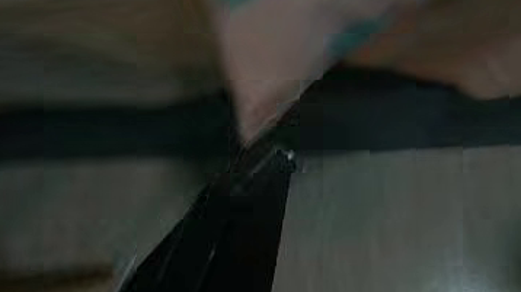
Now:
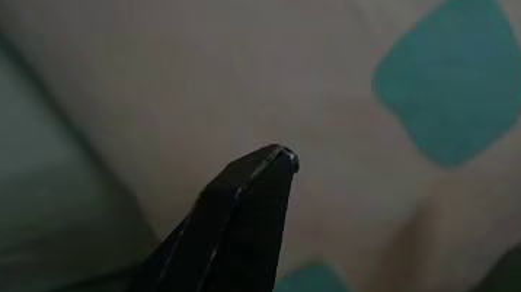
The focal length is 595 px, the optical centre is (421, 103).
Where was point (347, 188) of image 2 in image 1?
out of view
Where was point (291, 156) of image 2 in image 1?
on the gripper
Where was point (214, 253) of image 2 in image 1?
on the gripper
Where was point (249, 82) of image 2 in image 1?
out of view
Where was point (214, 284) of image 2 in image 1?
on the gripper
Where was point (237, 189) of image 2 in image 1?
on the gripper
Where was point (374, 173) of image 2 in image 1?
out of view
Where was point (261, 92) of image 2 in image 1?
out of view
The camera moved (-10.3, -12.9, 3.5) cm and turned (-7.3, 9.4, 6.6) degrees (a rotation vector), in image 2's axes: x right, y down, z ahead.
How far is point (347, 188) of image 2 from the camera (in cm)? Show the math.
In image 1: out of view, so can't triangulate
Estimated depth ≈ 17.7 cm
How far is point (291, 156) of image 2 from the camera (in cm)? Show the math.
In image 1: it moves with the camera, so can't triangulate
Estimated depth ≈ 11.0 cm
